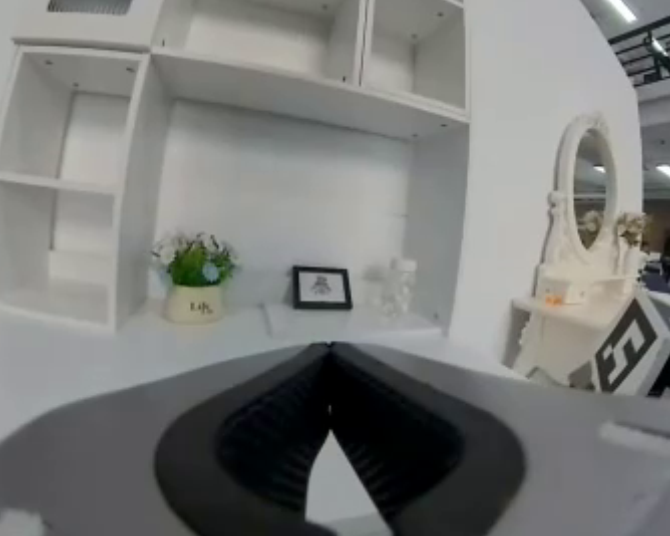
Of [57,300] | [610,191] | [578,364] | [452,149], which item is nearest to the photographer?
[57,300]

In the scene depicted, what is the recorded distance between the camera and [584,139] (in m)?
1.145

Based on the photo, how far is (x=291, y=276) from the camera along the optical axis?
2.671 feet

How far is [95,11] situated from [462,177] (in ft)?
2.775

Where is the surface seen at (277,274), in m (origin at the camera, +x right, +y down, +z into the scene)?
(-0.151, 0.018, 0.802)

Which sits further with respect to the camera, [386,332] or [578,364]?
[578,364]

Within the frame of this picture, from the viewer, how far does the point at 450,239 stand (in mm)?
707

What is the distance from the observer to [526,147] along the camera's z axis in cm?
101.2

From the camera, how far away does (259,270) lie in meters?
0.784

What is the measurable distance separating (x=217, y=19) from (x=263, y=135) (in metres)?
0.356

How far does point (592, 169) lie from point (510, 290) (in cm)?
84.1

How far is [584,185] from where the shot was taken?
121.0cm

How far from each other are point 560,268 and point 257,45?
55.53 inches

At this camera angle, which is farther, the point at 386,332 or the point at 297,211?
the point at 297,211

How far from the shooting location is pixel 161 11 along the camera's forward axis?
14.68 inches

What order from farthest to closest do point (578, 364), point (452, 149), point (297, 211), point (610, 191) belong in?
point (610, 191) → point (578, 364) → point (297, 211) → point (452, 149)

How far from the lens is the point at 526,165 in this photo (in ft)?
3.366

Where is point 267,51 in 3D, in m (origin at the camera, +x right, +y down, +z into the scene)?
(-0.184, -0.571, 0.663)

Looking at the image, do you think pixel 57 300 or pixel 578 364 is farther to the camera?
pixel 578 364

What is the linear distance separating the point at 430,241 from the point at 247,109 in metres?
0.592

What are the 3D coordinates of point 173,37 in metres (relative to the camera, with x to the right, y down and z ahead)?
(-0.356, -0.479, 0.481)

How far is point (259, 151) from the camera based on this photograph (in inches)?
28.36

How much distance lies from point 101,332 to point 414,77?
1.019m
